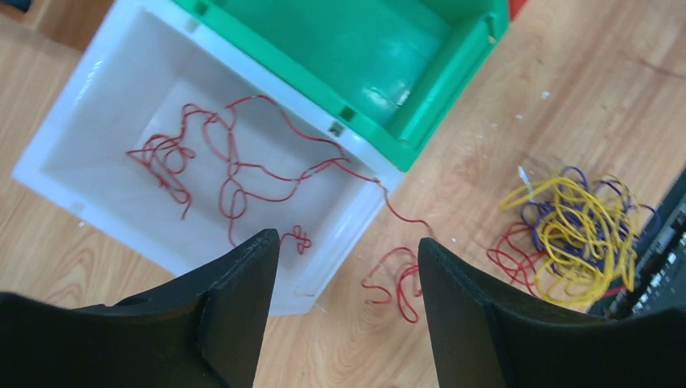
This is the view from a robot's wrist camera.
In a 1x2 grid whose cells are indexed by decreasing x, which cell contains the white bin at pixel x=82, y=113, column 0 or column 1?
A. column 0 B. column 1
B
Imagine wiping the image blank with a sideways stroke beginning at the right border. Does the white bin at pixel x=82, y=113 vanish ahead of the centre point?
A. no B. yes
A
